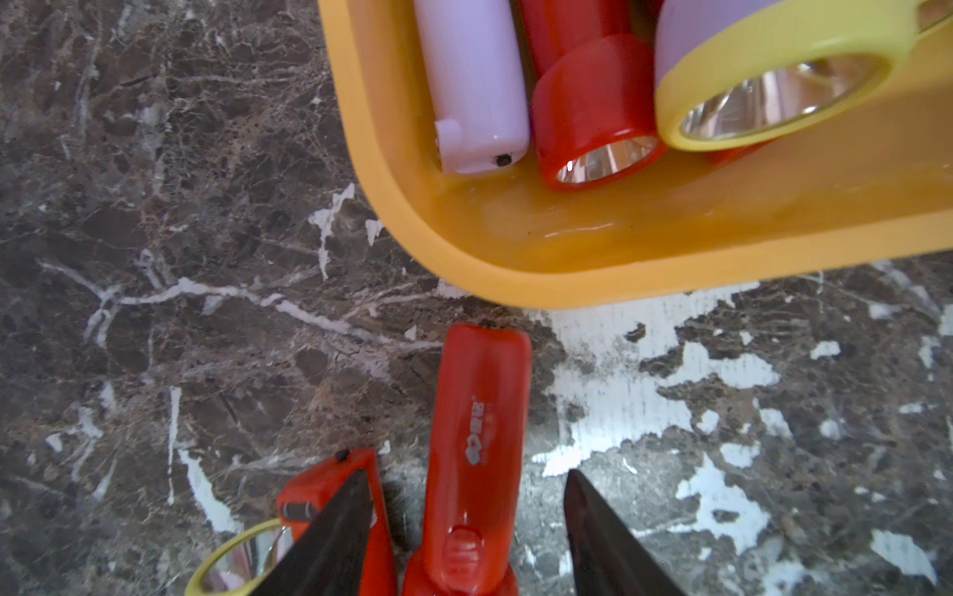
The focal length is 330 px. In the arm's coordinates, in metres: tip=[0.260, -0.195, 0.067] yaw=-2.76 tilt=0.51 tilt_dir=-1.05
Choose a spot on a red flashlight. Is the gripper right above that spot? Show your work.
Red flashlight: pixel (479, 414)
Going straight down, the gripper lands at: (470, 456)
Gap right in the image ≈ 0.003 m
Gap up in the image ≈ 0.013 m
Image right, in the arm's axes = (cos(yaw), sin(yaw)) = (cos(-2.76), sin(-2.76)) = (-0.928, -0.372)
Image up, in the arm's axes = (-sin(yaw), cos(yaw)) = (0.372, -0.928)
Move = gap right * image right + gap up * image up = 0.003 * (-0.928, -0.372) + 0.013 * (0.372, -0.928) = (0.002, -0.013) m
Goal = tip + move = (0.260, -0.195) + (0.002, -0.013) = (0.262, -0.208) m
Length of the move = sqrt(0.002^2 + (-0.013)^2) = 0.013 m
Lined up (within 0.02 m)? 0.013 < 0.02, so yes
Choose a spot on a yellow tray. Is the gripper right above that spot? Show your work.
Yellow tray: pixel (515, 288)
Going straight down, the gripper lands at: (470, 456)
Gap right in the image ≈ 0.013 m
Gap up in the image ≈ 0.051 m
Image right, in the arm's axes = (cos(yaw), sin(yaw)) = (cos(-2.76), sin(-2.76)) = (-0.928, -0.372)
Image up, in the arm's axes = (-sin(yaw), cos(yaw)) = (0.372, -0.928)
Move = gap right * image right + gap up * image up = 0.013 * (-0.928, -0.372) + 0.051 * (0.372, -0.928) = (0.007, -0.052) m
Goal = tip + move = (0.260, -0.195) + (0.007, -0.052) = (0.267, -0.247) m
Length of the move = sqrt(0.007^2 + (-0.052)^2) = 0.052 m
Lined up (within 0.02 m)? 0.052 >= 0.02, so no
